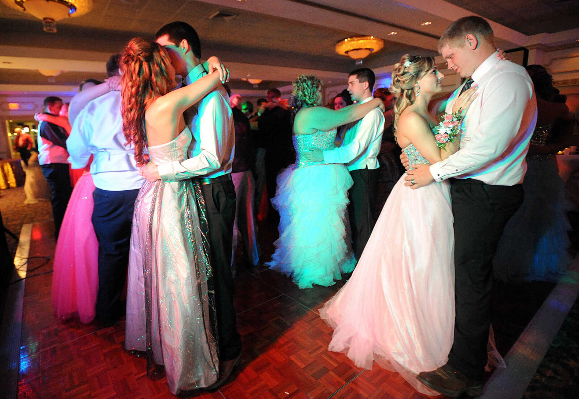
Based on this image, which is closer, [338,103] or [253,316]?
[253,316]

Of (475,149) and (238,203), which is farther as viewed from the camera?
(238,203)

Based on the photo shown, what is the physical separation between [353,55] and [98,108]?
268 inches

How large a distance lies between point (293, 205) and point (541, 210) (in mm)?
2070

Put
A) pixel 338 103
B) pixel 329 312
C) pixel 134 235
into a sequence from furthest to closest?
pixel 338 103
pixel 329 312
pixel 134 235

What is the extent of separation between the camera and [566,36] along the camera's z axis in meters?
6.74

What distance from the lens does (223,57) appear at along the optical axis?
8305 mm

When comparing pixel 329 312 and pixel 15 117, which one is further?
pixel 15 117

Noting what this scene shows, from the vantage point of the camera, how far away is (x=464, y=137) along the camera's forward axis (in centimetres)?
141

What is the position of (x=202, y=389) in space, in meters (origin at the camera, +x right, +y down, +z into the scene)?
(-0.44, 0.95, 1.58)

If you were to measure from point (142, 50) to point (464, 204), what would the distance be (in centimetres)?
159

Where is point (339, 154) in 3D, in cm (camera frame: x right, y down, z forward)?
(41, -37, 258)

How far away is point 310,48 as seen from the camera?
28.3 feet

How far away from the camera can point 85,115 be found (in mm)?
1900

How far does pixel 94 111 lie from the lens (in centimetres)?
188

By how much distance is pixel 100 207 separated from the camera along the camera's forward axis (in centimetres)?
194

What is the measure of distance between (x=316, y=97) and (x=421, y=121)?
3.67 feet

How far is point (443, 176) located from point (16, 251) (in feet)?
15.2

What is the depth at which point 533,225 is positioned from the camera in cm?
264

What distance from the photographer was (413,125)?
5.11ft

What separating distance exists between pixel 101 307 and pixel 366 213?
2.11m

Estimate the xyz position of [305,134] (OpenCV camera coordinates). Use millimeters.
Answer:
(129, -526, 2527)

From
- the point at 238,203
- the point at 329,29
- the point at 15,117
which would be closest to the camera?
the point at 238,203
